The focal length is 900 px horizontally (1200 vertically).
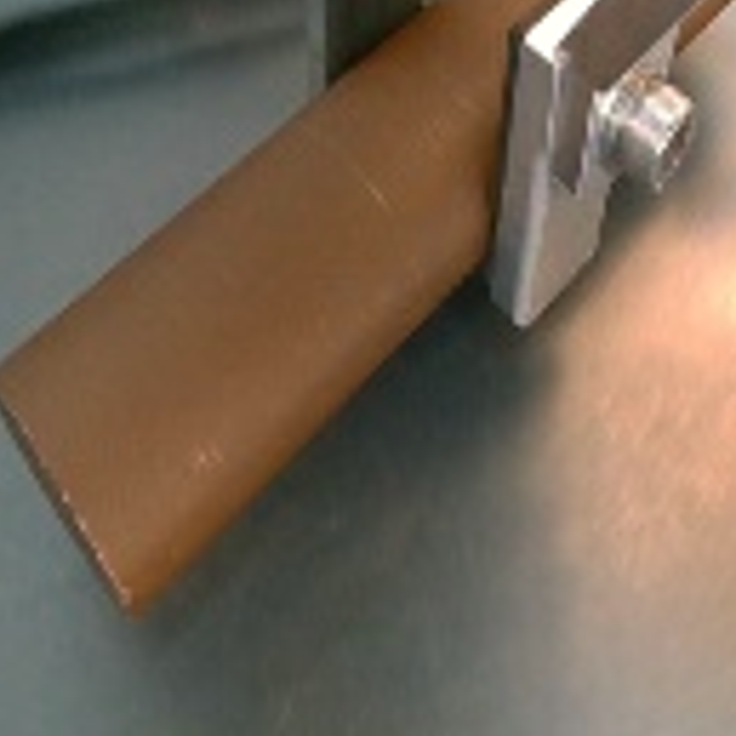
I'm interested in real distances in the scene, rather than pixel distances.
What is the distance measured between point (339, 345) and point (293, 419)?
0.42 inches

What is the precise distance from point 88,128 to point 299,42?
4.6 centimetres

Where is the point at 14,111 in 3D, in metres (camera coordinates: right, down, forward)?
(-0.073, -0.040, 0.186)

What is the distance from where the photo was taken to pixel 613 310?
158mm

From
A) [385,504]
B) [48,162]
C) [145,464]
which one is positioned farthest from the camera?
[48,162]

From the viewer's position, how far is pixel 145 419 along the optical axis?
0.121 meters

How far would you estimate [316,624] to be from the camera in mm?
132

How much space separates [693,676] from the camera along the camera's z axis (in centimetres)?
12.7

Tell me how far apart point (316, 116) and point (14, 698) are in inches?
3.16

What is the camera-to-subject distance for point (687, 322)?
15.6 centimetres

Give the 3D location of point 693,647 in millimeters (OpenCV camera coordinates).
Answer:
(47, 31, 129)

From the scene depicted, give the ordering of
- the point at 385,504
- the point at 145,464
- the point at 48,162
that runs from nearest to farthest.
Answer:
the point at 145,464
the point at 385,504
the point at 48,162

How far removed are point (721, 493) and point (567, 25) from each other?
0.201 ft

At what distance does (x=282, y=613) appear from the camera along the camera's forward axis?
0.437ft

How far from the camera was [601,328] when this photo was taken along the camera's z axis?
0.512ft

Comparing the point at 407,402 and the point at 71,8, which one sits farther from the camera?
the point at 71,8

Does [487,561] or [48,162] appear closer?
[487,561]

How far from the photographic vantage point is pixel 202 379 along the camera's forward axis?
0.409 ft

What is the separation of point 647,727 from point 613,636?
11 mm

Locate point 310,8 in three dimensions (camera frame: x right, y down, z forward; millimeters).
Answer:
(-10, -47, 155)

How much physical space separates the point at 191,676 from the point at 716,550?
0.080 m

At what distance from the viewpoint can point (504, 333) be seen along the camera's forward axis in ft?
0.511

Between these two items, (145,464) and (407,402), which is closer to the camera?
(145,464)
